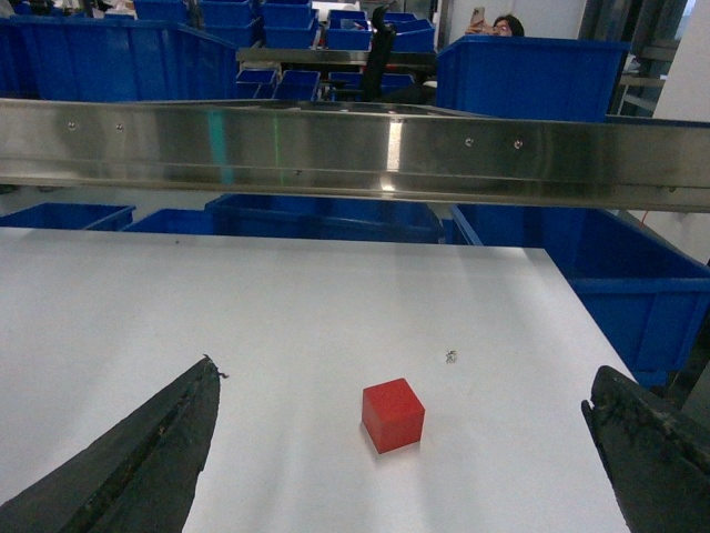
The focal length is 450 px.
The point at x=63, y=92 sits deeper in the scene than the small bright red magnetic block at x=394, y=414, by 667 millimetres.
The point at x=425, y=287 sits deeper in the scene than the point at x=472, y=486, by 226 millimetres.
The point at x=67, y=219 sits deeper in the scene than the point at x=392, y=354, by 1166 millimetres.
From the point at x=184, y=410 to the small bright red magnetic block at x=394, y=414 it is 252 millimetres.
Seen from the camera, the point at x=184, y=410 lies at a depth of 80 millimetres.
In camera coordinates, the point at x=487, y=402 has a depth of 370 millimetres.
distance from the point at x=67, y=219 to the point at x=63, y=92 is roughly 755 millimetres
